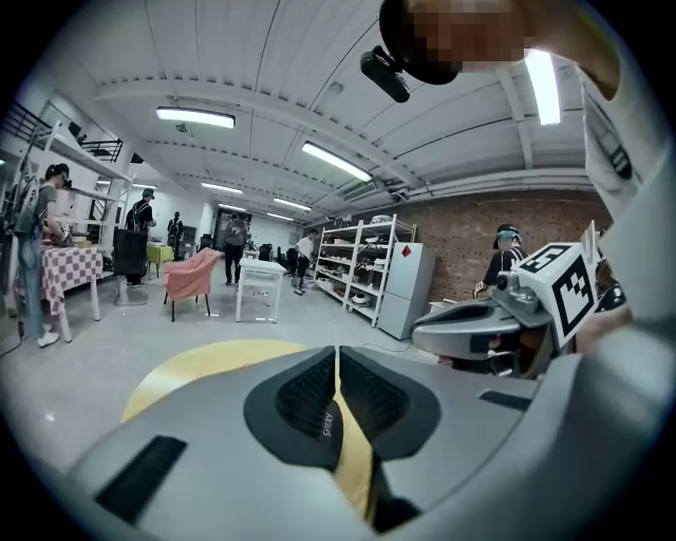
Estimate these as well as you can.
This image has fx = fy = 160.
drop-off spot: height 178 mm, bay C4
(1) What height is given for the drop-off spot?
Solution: The drop-off spot's height is given as 178 mm.
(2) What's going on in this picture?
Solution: A fisheye view past a grey gripper shows a big white-ceilinged workroom where several people stand around among tables, shelves and a pink chair.
(3) Less than 0.1 meters from the camera: is that where the yellow tabletop at (201, 364) is? Write 1 for yes and 0 for no.
Solution: 0
(4) Between pixel (449, 169) and pixel (249, 166), what's closest to the camera? Tell me briefly.
Solution: Pixel (449, 169), it seems.
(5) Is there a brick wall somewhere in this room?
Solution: Yes, there is.
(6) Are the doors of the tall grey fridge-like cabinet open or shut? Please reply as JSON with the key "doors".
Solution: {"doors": "shut"}
